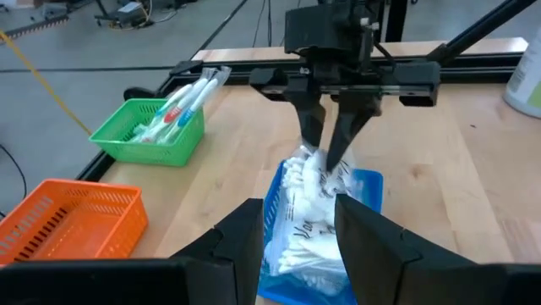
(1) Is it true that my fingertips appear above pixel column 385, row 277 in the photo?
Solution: Yes.
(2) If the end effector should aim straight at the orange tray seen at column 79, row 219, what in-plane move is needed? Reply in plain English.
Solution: For a straight-on approach to the orange tray seen at column 79, row 219, shift the end effector 27.2 centimeters left and 15.2 centimeters down.
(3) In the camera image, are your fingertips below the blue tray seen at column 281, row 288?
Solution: No.
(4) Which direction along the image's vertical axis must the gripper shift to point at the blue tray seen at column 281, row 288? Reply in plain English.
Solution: For the jaws to point directly at the blue tray seen at column 281, row 288, the camera frame direction is down.
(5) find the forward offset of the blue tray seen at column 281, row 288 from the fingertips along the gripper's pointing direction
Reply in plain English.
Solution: The gripper's remaining advance to be level with the blue tray seen at column 281, row 288 is 8.8 centimeters.
